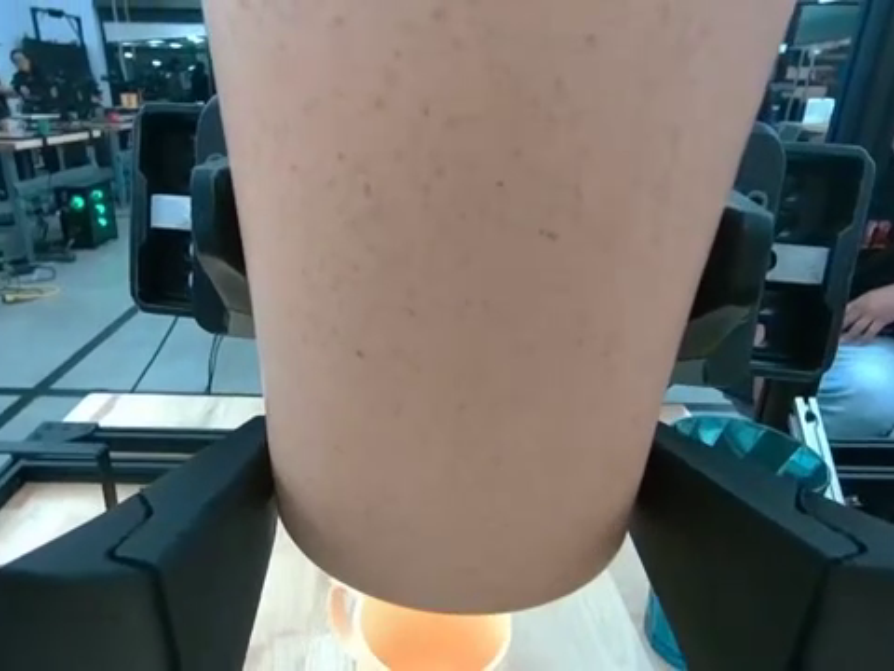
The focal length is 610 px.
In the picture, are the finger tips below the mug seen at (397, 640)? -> no
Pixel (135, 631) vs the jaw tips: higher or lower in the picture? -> lower
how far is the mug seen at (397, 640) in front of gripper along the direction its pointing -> 17.0 cm
